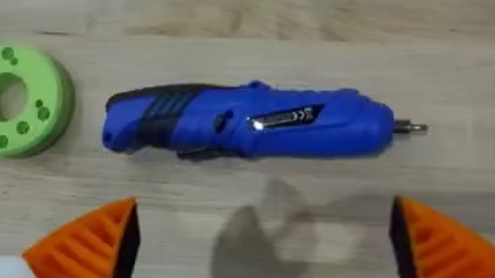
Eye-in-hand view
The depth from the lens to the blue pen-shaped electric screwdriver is 33.8 centimeters.
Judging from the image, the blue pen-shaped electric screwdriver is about 19.8 centimeters long.
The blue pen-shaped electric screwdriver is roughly 5.0 centimeters across.
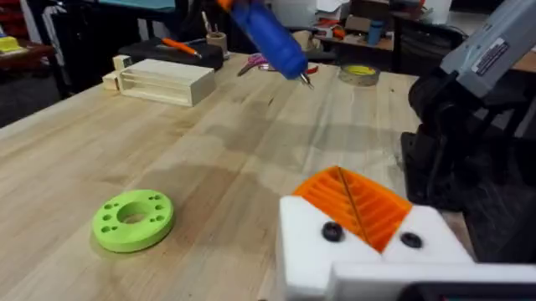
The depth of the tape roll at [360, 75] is 79.3 centimeters.
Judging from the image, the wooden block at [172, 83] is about 21.1 centimeters long.
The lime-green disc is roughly 8.7 centimeters across.
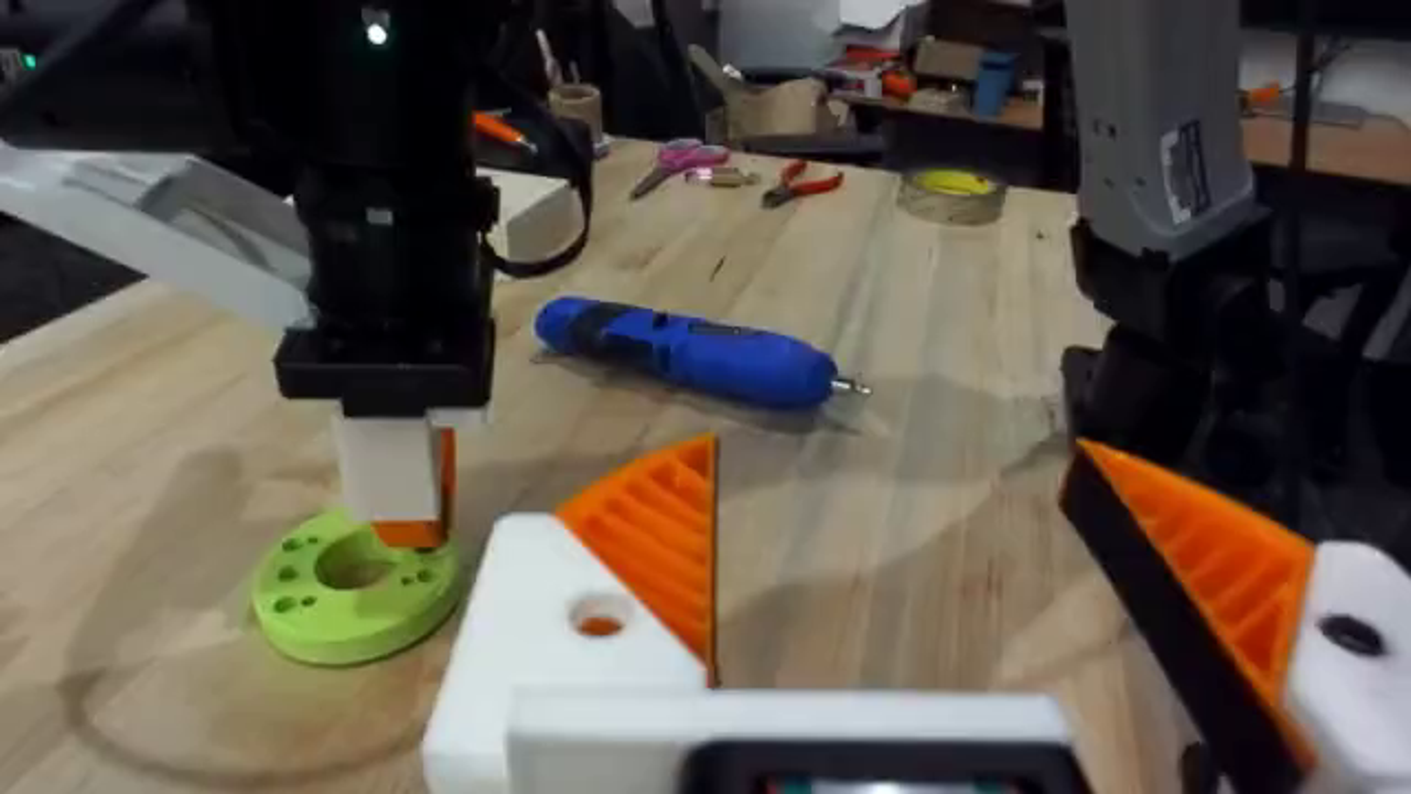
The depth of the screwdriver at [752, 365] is 48.6 centimeters.
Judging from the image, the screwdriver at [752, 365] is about 22.5 centimeters long.
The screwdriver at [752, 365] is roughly 4.3 centimeters across.
